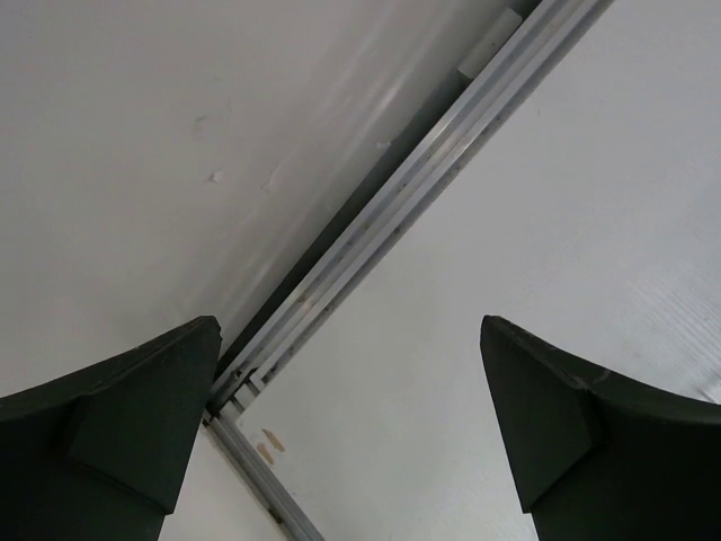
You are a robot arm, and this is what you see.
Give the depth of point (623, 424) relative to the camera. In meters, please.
roughly 0.068 m

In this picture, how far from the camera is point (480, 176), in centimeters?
roughly 38.9 cm

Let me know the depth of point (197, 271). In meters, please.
roughly 0.385 m

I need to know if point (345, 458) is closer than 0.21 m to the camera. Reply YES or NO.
NO

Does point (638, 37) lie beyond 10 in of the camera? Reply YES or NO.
YES

